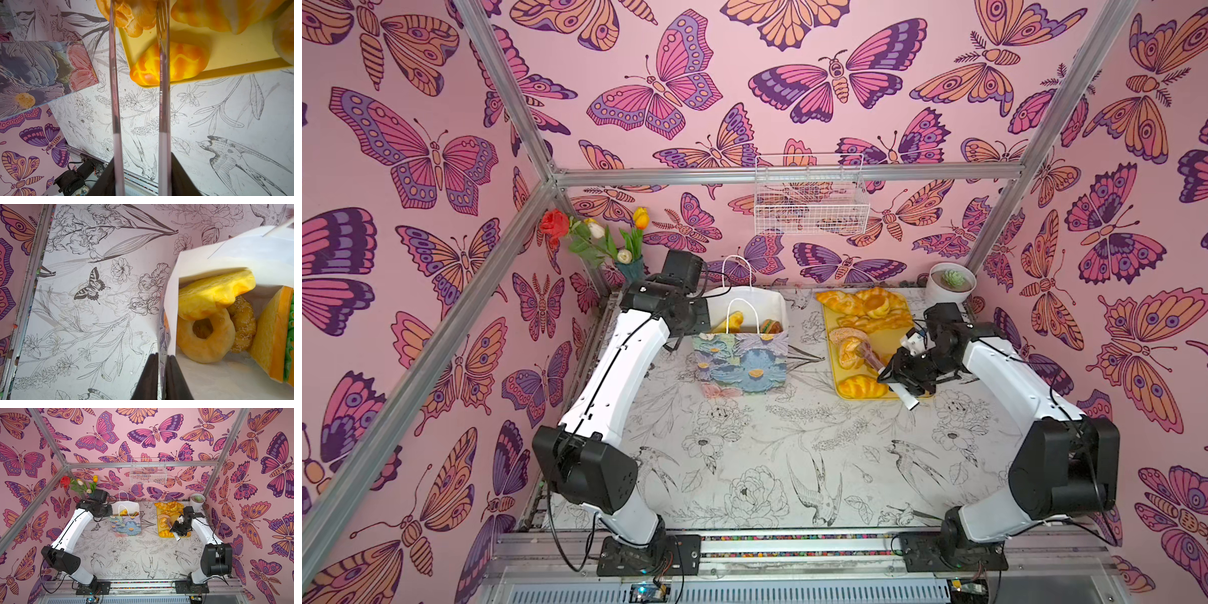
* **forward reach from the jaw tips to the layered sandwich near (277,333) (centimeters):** 8
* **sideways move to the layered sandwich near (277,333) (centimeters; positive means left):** -15
